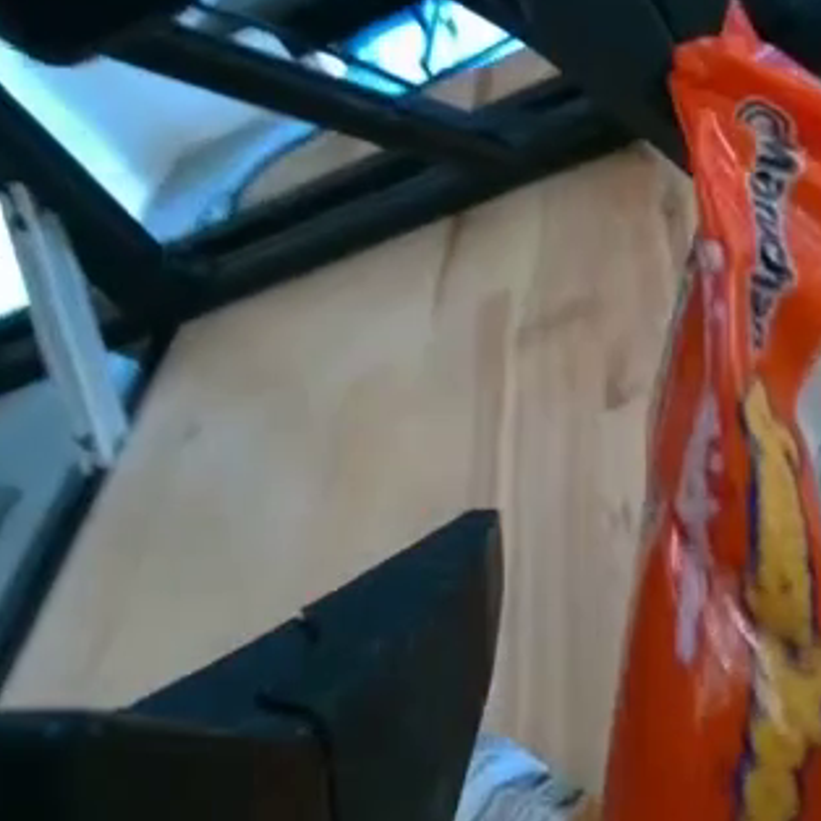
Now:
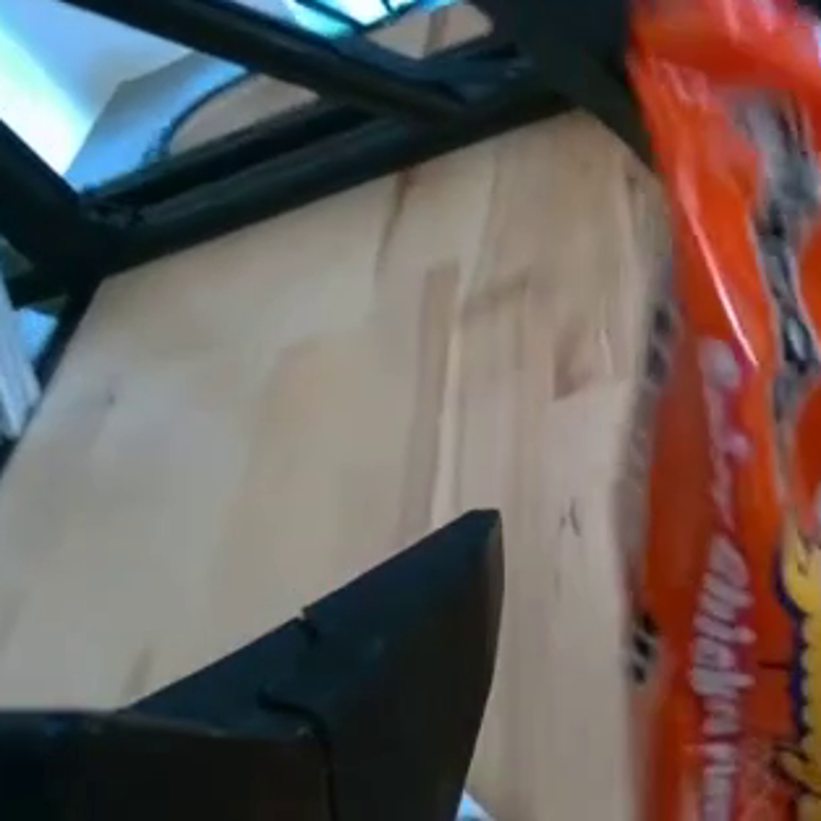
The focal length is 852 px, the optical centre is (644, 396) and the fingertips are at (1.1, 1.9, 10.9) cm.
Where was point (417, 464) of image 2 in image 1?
[478, 477]
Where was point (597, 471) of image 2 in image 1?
[645, 474]
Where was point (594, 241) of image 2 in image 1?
[637, 270]
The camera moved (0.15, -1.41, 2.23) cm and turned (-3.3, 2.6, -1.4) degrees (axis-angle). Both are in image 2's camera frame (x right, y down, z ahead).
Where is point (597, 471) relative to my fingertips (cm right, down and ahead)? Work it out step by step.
Match in image 1: (645, 474)
Lens distortion: small
Without the rotation = (645, 474) rotated by (3.3, -2.6, 1.4) degrees = (605, 424)
Disparity in y = 424 - 471 = -47 px
Pixels from centre = 424 - 396 = 28 px
Depth = (focal length × move down - pixels from centre × move ahead) / disparity = (852 × (-1.41) - 28 × 2.23) / (-47) = (-1201.32 - 62.44) / (-47) = -1263.76 / (-47) = 26.9 cm
Right of the camera = (x - centre x) × depth / focal length = (597 - 644) × 26.9 / 852 = -1.5 cm
Down from the camera = (y - centre y) × depth / focal length = (471 - 396) × 26.9 / 852 = 2.4 cm
From the fingertips = (right, down, depth) - fingertips = (-1.5, 2.4, 26.9) - (1.1, 1.9, 10.9) = (-2.6, 0.5, 16.0) cm
Between the fingers? no
